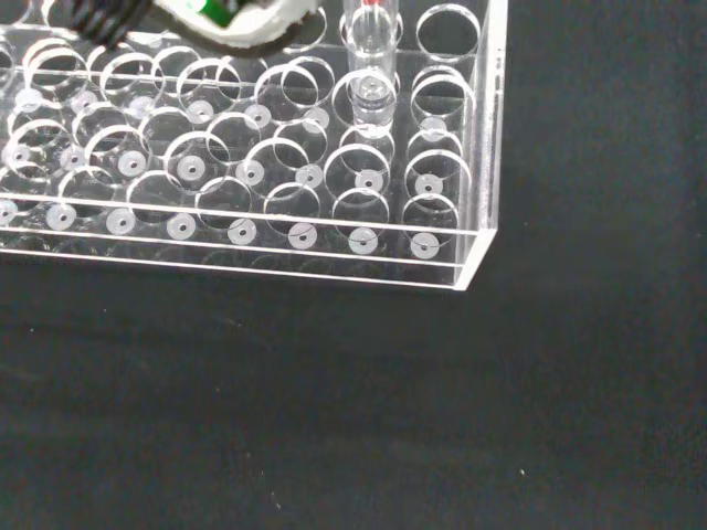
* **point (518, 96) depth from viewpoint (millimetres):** 284
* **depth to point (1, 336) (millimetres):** 262
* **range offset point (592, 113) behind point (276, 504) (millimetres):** 38
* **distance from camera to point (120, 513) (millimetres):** 243
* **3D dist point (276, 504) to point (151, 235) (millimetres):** 112
